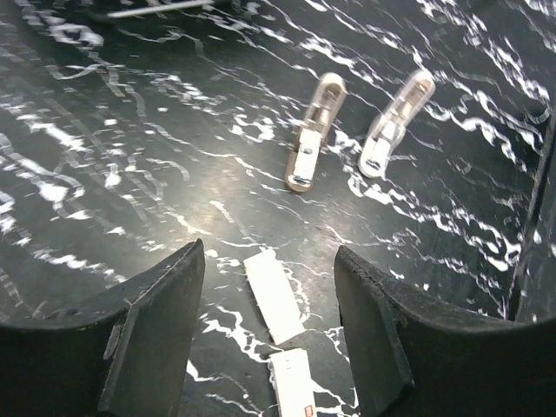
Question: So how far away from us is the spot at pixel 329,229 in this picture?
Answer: It's about 34 cm away.

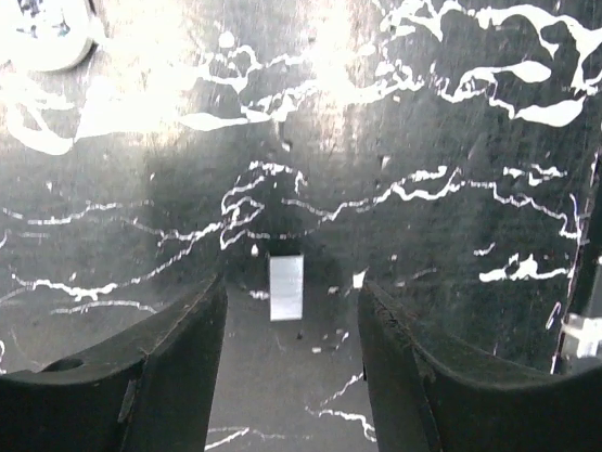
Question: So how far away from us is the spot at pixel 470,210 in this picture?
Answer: It's about 17 cm away.

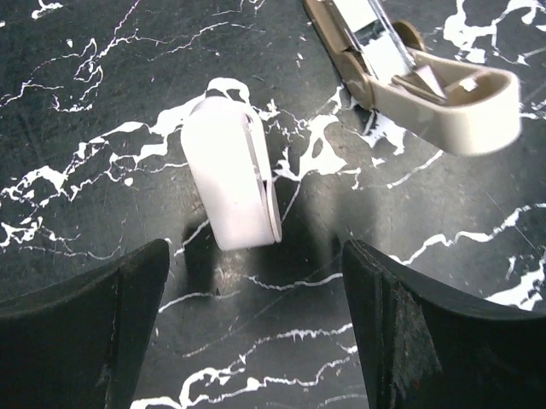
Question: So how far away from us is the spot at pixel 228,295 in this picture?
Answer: It's about 17 cm away.

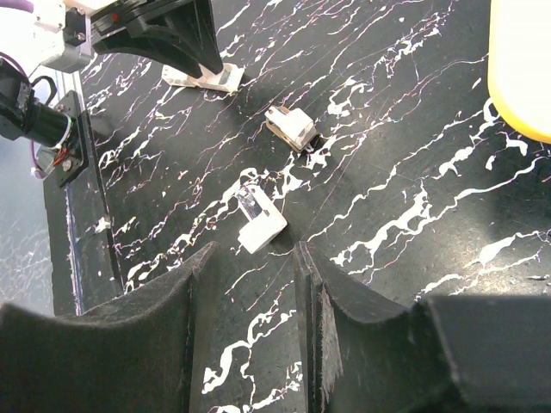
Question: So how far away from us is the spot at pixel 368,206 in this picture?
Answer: It's about 28 cm away.

